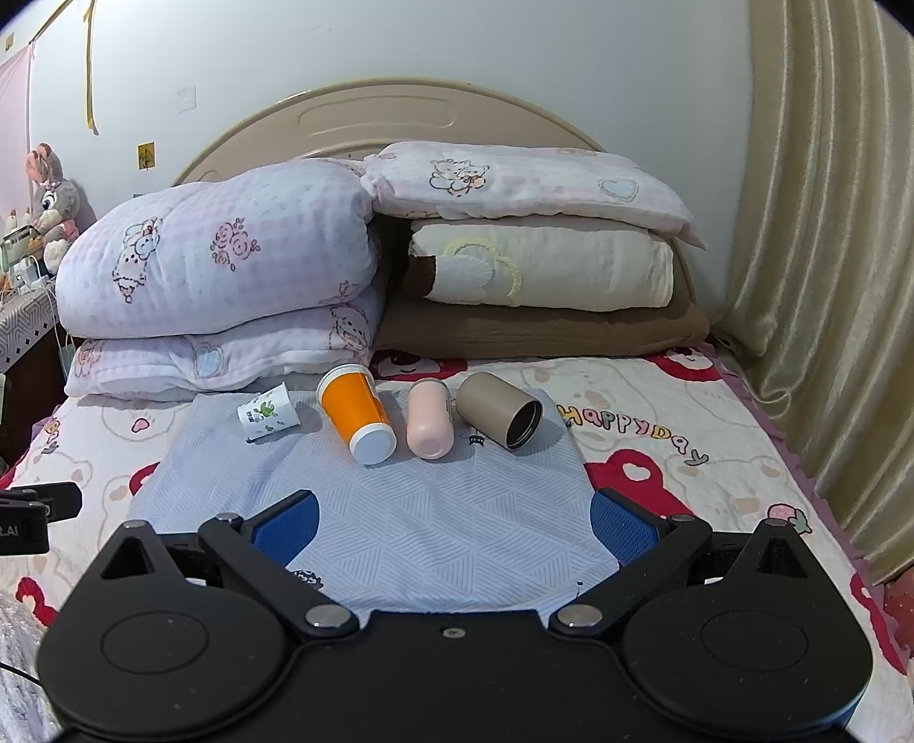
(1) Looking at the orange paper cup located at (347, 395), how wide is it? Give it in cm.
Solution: 7.2 cm
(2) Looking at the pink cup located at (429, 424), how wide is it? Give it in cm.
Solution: 5.9 cm
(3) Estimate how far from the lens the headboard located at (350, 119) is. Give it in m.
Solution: 0.888 m
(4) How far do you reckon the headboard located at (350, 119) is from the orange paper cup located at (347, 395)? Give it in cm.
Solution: 77.7 cm
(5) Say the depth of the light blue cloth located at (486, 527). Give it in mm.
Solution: 468 mm
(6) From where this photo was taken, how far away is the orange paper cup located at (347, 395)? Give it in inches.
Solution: 22.3 in
